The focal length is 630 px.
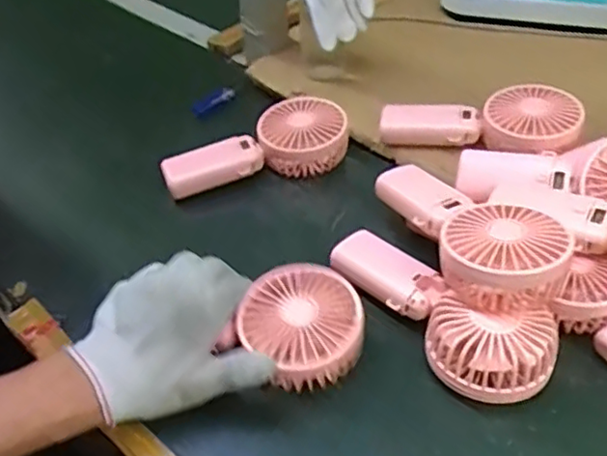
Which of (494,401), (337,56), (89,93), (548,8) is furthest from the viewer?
(89,93)

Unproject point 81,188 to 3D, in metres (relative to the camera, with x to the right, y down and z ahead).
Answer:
(-0.366, -0.065, 1.041)

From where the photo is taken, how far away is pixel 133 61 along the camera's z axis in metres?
0.977

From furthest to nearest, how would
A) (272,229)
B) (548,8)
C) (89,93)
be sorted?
1. (89,93)
2. (548,8)
3. (272,229)

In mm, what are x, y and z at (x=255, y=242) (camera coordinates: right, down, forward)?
(-40, 13, 527)

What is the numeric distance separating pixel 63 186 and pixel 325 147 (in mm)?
574

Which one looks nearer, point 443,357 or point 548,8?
point 443,357

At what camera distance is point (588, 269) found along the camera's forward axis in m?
0.458

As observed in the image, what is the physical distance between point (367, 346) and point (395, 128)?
0.228 m

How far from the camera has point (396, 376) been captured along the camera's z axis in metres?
0.447

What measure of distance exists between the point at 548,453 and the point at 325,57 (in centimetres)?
42.9

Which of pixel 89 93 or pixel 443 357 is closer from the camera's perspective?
pixel 443 357

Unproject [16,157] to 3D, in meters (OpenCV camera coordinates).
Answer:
(-0.400, -0.098, 0.881)

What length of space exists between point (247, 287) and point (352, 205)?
156mm

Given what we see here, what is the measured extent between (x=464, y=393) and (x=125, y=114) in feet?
2.561

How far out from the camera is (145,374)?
40.9 cm

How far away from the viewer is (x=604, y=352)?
441mm

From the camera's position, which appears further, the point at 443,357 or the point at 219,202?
the point at 219,202

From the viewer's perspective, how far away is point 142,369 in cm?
40.9

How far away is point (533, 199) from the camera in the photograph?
0.487m

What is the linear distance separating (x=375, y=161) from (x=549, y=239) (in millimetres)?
225

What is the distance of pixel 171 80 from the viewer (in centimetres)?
108.9

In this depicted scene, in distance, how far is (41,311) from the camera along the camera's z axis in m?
0.497
